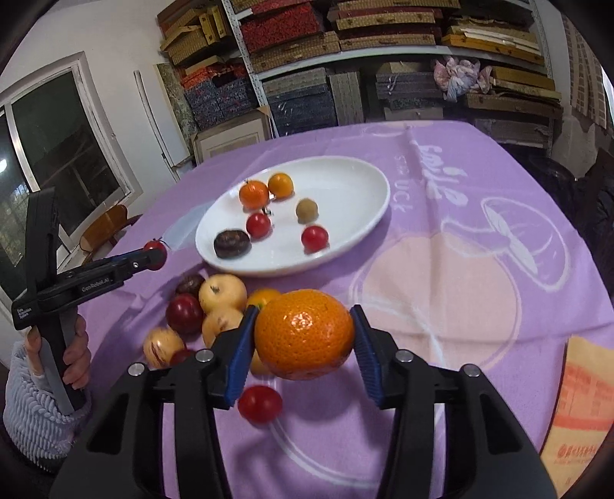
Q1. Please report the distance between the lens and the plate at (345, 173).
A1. Maybe 0.336 m.

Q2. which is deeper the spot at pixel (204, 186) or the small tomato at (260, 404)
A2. The spot at pixel (204, 186) is more distant.

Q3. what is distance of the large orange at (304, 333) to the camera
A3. Depth: 0.094 m.

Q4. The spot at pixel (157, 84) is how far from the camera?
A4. Approximately 1.086 m.

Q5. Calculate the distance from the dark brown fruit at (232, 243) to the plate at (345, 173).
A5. Straight line: 0.195 m.

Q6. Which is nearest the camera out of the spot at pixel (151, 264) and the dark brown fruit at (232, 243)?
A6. The spot at pixel (151, 264) is nearer.

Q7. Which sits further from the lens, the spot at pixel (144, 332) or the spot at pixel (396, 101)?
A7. The spot at pixel (396, 101) is farther.

